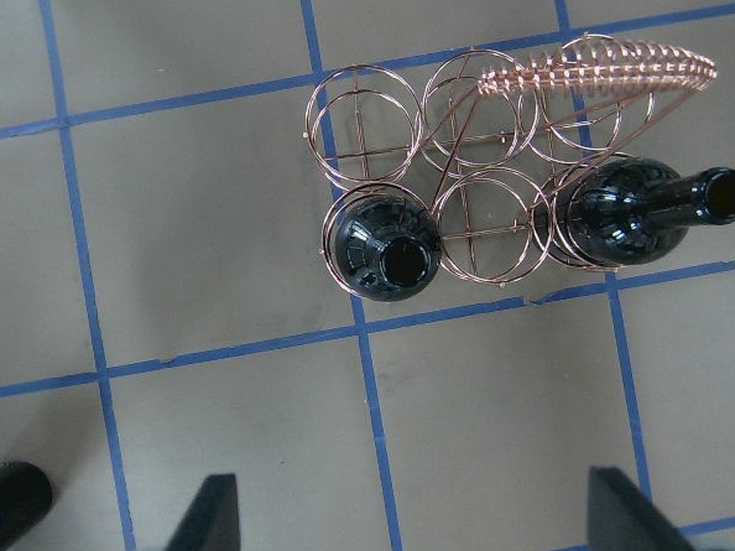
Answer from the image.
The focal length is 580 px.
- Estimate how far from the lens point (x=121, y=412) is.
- 535 millimetres
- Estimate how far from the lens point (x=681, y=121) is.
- 539 millimetres
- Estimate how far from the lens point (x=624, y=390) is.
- 538 millimetres
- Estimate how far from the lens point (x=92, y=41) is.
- 535 millimetres
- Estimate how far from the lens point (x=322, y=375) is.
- 536 millimetres
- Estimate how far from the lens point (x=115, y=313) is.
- 535 millimetres
